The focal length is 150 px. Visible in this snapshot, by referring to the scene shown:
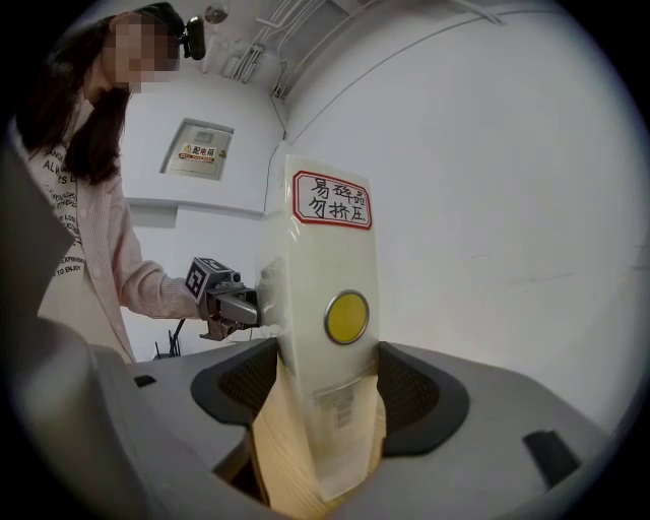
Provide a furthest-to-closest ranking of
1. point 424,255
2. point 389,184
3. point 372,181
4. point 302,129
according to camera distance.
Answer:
point 302,129
point 372,181
point 389,184
point 424,255

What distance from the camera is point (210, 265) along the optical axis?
0.262 metres

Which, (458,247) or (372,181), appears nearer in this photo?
(458,247)

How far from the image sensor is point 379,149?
20.52 inches

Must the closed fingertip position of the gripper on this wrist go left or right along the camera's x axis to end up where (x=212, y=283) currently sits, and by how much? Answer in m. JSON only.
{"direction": "left", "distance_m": 0.202}

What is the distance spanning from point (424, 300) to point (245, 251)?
1102mm

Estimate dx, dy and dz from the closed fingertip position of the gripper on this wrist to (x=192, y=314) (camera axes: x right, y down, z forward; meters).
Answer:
(-0.260, 0.054, 0.135)

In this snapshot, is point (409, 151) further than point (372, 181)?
No

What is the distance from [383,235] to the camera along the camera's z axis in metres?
0.517

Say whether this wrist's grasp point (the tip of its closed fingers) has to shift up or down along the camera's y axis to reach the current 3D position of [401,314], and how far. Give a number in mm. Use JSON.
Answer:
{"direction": "down", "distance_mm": 117}

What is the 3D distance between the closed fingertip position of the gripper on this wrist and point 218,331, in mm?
253

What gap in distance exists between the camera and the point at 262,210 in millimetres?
1108

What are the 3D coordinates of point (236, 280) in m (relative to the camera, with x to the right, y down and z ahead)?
(-0.191, 0.042, 0.300)

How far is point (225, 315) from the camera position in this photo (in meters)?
0.212

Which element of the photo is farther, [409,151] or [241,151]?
[241,151]

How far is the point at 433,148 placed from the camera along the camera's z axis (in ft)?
1.212

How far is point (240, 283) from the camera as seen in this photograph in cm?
30.6

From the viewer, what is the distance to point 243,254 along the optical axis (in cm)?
103.6

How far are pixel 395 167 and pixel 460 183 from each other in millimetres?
232

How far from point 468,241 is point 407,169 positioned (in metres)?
0.305

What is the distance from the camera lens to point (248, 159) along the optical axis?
3.432 feet

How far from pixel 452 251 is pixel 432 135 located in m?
0.390

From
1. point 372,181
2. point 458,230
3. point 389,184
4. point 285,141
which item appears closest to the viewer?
point 458,230

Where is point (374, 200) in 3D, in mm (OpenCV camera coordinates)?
(182, -228, 545)

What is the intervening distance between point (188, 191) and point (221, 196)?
0.796 ft

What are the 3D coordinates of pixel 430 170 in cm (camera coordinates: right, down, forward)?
(32.5, -28.4, 38.5)

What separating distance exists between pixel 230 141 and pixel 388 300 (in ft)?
5.149
